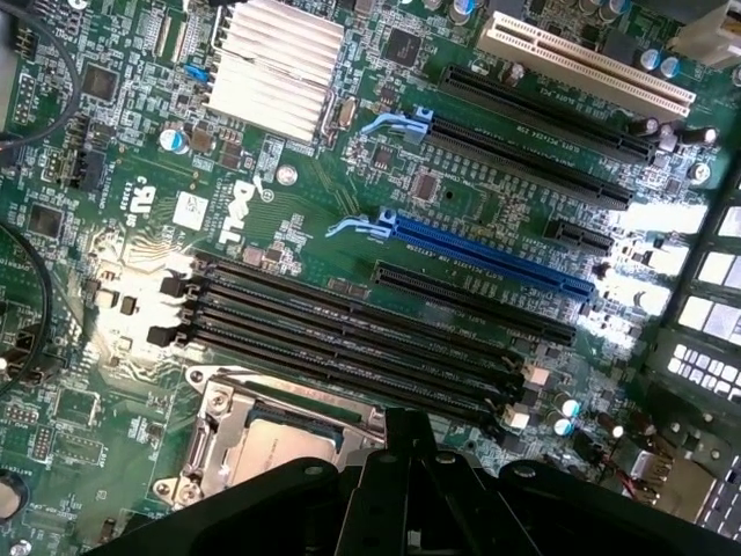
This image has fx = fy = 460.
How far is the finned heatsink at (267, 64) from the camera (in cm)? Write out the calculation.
Actual span: about 4.6 cm
Endpoints: (214, 51), (332, 82)
Span in pixels = sqrt((332 - 214)^2 + (82 - 51)^2) = 122 px
Distance from the camera = focal length * actual span / span in pixels = 460 * 4.6 / 122 = 17.3 cm
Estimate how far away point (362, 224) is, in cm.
17.1
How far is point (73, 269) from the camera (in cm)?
18.4
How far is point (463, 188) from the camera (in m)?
0.188
